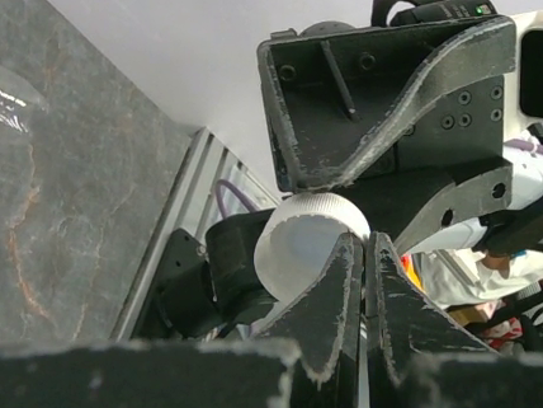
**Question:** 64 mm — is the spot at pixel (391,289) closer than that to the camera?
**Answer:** No.

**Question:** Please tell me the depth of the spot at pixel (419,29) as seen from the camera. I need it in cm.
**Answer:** 20.1 cm.

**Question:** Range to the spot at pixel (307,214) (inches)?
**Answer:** 5.9 in.

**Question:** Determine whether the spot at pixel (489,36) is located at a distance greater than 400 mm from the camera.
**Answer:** No.

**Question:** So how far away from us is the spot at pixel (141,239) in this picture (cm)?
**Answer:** 59.3 cm.

